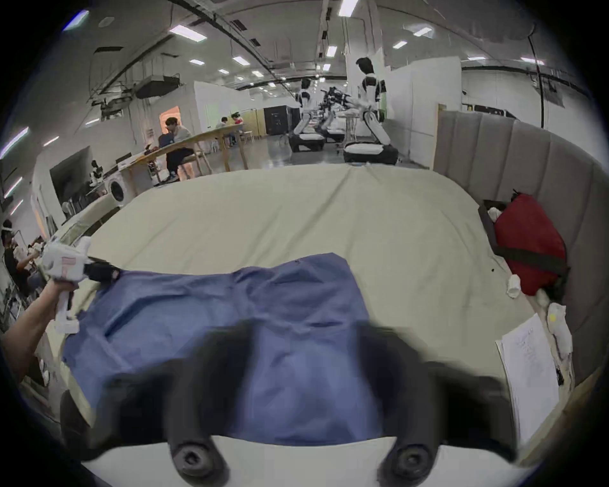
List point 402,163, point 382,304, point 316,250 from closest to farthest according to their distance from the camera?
1. point 382,304
2. point 316,250
3. point 402,163

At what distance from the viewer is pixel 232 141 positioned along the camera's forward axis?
5.705 meters

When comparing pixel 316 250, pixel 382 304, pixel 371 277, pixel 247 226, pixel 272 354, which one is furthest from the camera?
pixel 247 226

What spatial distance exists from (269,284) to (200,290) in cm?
12.1

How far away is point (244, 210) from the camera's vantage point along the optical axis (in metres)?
0.498

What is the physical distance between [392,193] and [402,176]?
0.218 meters

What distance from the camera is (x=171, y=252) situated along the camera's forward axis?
0.369 meters

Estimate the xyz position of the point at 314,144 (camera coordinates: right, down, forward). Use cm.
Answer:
(18.5, -192.7, 320.6)

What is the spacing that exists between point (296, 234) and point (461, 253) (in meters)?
0.360

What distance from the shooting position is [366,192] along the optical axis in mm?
532

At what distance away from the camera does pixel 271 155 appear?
143.51 inches

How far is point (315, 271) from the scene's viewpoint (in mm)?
267

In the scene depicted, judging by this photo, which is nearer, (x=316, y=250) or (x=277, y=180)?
(x=316, y=250)

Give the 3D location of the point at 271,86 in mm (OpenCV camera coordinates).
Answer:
(-1328, -6268, 5352)

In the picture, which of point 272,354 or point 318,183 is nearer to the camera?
point 272,354

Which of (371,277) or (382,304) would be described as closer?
(382,304)

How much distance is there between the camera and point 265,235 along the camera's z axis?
1.279 feet

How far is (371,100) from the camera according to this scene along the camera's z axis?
1.549m

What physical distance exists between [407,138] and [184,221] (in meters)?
3.301

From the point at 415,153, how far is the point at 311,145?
76.06 inches

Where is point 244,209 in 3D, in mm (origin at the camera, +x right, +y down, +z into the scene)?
(-174, -97, 501)

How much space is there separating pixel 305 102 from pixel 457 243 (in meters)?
3.558

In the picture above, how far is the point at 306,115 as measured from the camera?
292.7 centimetres
